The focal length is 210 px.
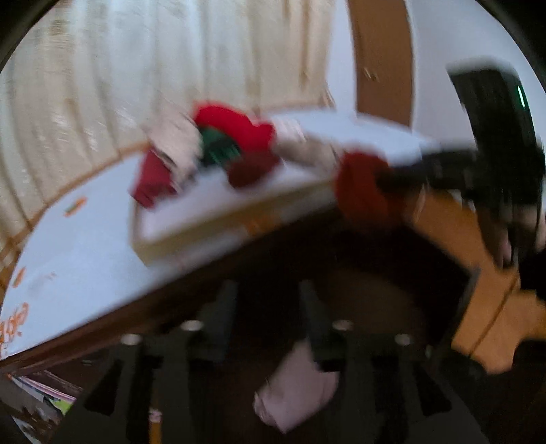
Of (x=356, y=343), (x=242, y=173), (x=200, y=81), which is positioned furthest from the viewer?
(x=200, y=81)

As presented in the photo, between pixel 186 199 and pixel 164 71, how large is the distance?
1.612 ft

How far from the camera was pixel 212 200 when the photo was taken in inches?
10.27

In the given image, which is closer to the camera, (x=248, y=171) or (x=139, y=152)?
(x=248, y=171)

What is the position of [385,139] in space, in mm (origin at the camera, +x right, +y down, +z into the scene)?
(290, -230, 415)

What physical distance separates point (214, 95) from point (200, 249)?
0.60 metres

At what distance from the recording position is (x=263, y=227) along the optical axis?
206 millimetres

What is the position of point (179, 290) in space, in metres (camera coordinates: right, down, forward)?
(-0.079, 0.051, 0.170)

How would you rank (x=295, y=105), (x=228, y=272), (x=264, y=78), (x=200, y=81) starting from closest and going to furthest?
1. (x=228, y=272)
2. (x=200, y=81)
3. (x=264, y=78)
4. (x=295, y=105)

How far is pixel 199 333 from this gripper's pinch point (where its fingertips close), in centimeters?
6.2

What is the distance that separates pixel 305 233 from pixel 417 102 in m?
1.94

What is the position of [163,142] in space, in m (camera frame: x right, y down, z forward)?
(-0.148, -0.129, 0.251)

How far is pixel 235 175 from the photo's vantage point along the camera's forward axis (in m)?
0.24

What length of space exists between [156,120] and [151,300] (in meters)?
0.27

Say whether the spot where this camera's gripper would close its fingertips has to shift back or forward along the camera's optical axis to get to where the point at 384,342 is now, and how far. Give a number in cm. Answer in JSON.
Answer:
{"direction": "back", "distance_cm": 6.8}

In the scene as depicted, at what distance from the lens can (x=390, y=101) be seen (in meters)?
1.00

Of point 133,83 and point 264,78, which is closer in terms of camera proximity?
point 133,83

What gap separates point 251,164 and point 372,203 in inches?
6.44

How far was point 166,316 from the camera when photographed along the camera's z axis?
18.7 centimetres

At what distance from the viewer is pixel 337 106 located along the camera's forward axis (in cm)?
86.3

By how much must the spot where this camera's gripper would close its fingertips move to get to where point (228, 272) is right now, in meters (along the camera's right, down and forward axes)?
(-0.036, 0.002, 0.059)

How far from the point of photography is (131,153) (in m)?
0.53

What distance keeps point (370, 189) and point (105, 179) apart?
60.2 cm

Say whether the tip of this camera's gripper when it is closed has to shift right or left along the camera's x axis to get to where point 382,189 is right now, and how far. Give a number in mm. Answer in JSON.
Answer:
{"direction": "right", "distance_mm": 78}

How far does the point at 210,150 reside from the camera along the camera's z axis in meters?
0.28

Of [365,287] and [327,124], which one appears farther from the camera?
[327,124]

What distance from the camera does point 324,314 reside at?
84 mm
